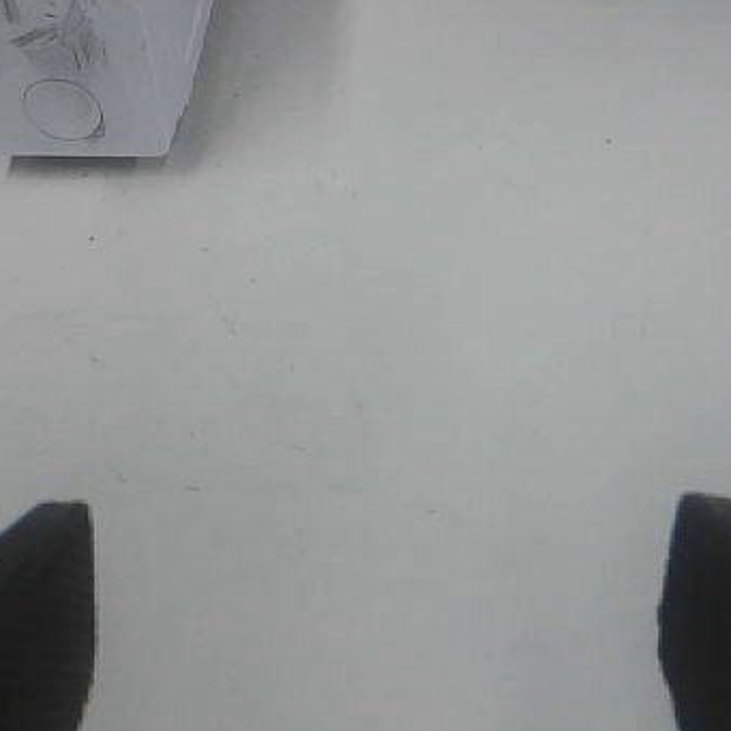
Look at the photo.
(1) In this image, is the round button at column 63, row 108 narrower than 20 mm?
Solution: nope
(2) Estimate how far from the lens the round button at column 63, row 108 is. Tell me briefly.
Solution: Maybe 507 mm.
